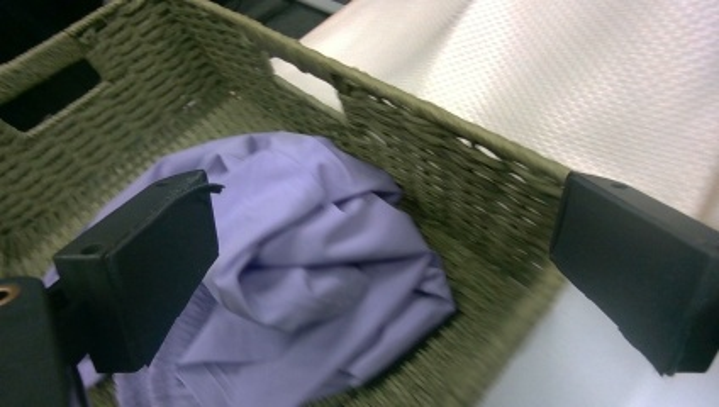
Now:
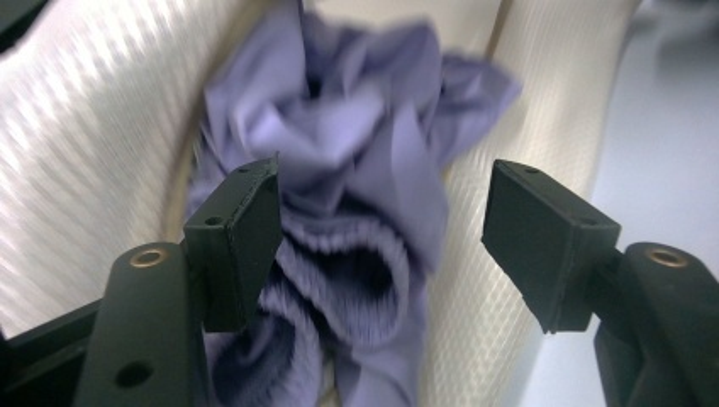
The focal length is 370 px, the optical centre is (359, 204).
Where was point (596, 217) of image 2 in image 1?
on the gripper
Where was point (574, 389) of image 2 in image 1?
out of view
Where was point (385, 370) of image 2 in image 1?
out of view
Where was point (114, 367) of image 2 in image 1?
on the gripper
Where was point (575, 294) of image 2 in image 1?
on the gripper
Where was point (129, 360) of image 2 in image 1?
on the gripper
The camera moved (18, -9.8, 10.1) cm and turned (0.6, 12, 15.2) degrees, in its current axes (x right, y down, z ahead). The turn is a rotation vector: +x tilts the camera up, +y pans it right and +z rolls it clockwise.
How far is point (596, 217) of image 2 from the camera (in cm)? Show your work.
Same point in image 1: it moves with the camera, so can't triangulate
Estimated depth ~ 7.2 cm
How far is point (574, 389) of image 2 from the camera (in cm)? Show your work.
Same point in image 1: out of view, so can't triangulate
Estimated depth ~ 14.9 cm
